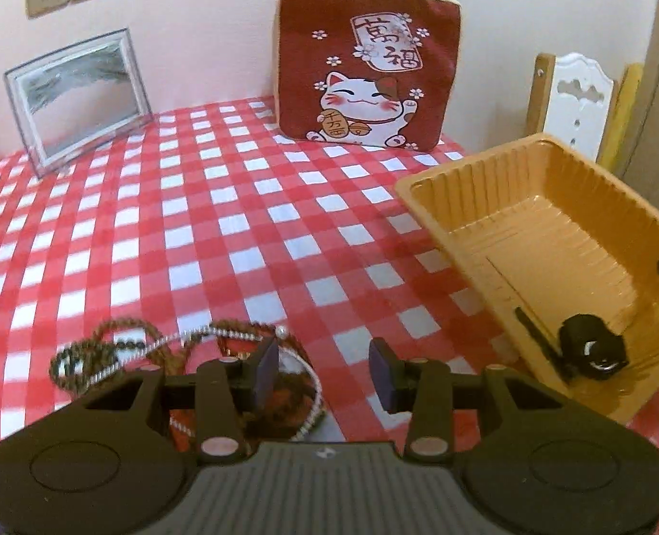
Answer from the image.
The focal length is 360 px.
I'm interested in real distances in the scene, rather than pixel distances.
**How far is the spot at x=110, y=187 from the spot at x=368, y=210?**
around 0.315 m

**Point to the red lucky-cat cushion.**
x=364, y=64

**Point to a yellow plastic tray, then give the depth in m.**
x=488, y=203, 0.342 m

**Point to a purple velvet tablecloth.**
not found

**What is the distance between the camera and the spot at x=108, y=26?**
around 0.403 m

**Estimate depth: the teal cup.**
no teal cup in this image

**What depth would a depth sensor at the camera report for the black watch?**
around 0.194 m

